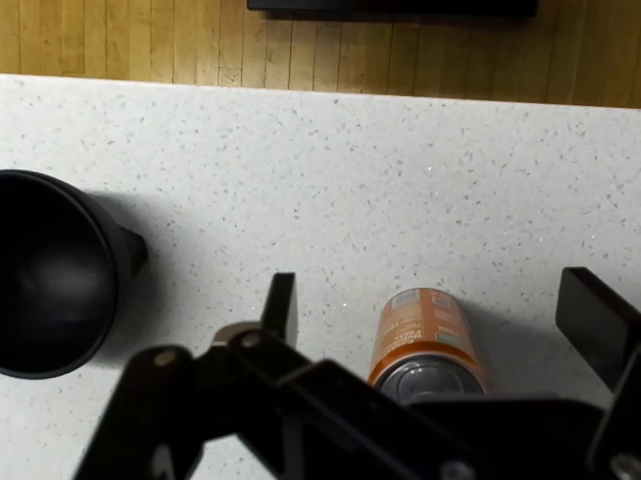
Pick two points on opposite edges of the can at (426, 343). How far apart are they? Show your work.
Real span ~ 5.1 cm
Edge pixels: (374, 350), (471, 338)
Span in the image = sqrt((471 - 374)**2 + (350 - 338)**2) = 98 px
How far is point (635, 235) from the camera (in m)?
0.295
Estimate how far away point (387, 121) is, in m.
0.304
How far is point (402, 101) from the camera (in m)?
0.301
